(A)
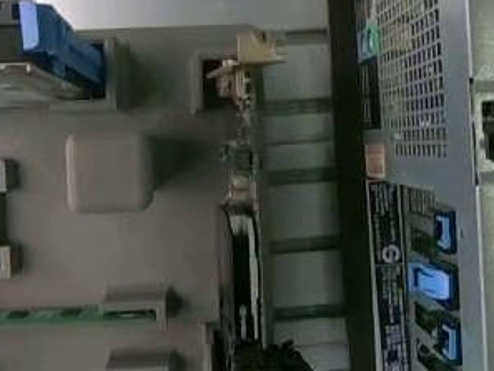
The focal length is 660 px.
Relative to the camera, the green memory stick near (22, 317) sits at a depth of 35.5 centimetres.
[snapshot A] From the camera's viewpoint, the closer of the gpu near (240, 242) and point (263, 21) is the gpu near (240, 242).
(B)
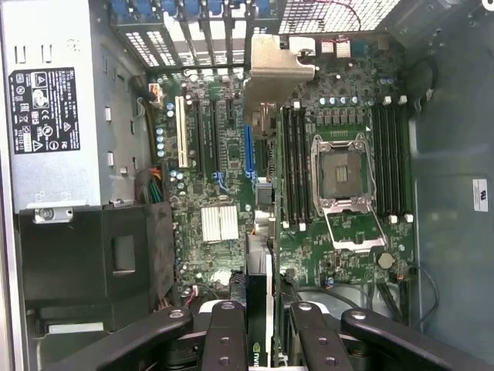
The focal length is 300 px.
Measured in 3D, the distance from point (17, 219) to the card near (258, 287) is 21.0 centimetres.
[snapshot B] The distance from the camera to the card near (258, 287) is 13.1 centimetres.
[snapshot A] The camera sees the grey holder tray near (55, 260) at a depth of 37.1 centimetres.
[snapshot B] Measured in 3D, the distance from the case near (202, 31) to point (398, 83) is 25.7 centimetres.
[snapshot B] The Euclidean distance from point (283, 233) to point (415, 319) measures 20.8 centimetres.
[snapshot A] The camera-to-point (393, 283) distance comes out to 36.9 centimetres.
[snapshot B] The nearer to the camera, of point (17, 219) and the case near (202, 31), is point (17, 219).
